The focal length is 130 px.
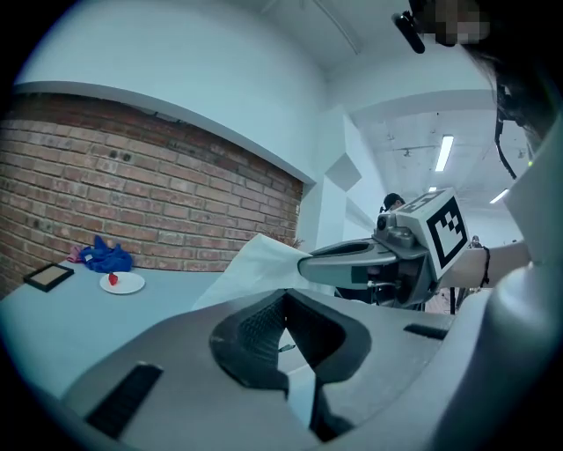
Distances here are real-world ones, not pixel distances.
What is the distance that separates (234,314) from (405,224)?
0.592 ft

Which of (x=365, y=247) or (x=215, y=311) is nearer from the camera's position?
(x=215, y=311)

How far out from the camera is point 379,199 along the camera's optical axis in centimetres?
260.2

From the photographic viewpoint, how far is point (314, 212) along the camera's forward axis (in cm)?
93.0

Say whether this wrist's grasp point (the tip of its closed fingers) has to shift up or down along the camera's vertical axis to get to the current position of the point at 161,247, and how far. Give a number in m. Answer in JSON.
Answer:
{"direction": "down", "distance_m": 0.043}

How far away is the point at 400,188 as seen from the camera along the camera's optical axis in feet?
11.207

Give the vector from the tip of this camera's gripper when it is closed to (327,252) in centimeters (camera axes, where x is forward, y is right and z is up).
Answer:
(6.0, 5.2, 1.6)

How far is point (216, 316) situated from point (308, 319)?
5.4cm

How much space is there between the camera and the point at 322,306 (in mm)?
71

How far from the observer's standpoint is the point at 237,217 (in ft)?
2.299

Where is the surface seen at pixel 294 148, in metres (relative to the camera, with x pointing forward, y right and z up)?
(0.780, 0.074, 0.487)

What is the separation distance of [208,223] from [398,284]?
2.260 ft

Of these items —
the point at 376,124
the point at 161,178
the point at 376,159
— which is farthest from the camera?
the point at 376,159

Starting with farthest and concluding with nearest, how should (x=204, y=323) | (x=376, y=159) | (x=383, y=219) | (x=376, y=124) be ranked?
(x=376, y=159), (x=376, y=124), (x=383, y=219), (x=204, y=323)

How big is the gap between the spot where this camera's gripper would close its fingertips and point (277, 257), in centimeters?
4.6

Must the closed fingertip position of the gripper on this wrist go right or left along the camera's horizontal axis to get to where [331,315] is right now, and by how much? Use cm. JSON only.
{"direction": "right", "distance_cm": 1.7}

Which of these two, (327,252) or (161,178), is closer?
(327,252)

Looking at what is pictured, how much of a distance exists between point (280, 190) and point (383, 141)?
9.087 ft

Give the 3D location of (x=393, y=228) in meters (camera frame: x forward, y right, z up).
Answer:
(0.131, 0.131, -0.005)

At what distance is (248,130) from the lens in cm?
56.0

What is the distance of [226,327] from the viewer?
49 mm

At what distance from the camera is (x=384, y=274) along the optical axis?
10.8 centimetres

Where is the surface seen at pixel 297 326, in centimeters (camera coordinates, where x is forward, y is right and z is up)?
(8.2, 1.1, -7.3)

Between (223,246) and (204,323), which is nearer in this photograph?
(204,323)

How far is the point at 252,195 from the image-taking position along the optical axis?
0.753 m

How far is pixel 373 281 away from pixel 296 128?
980 mm

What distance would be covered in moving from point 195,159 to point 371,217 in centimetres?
250.8
